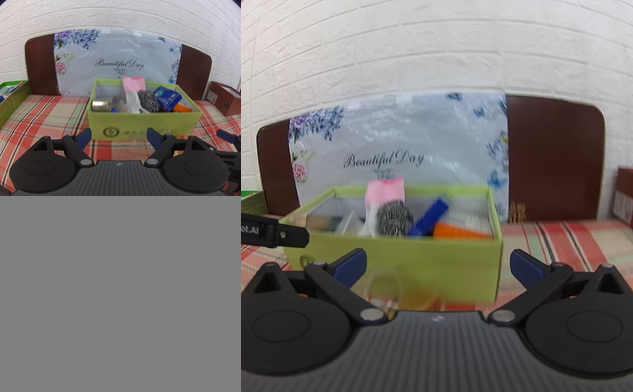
How far is the light green box at (143, 122) from where the picture was taken? I need it in centimetres. Just the number. 22.1
Depth to the teal-and-gold carton at (102, 103), please. I need it in centimetres. Just the number. 22.4
Can you tell me whether the spot at pixel (147, 125) or the blue medicine box at (167, 98) is closer to the camera? spot at pixel (147, 125)
